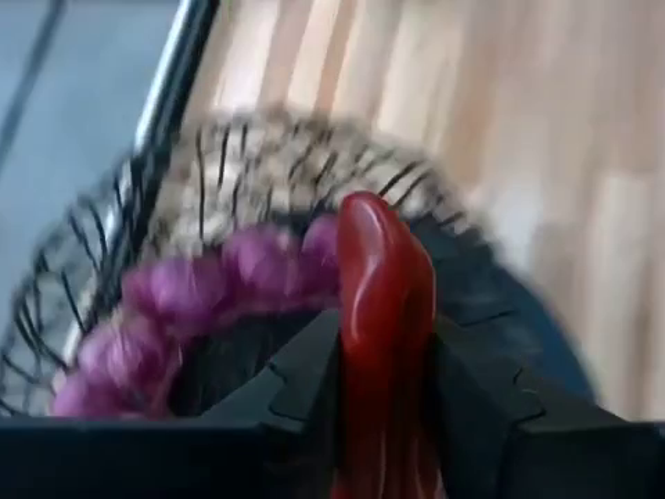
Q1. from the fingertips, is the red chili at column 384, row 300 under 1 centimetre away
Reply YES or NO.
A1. NO

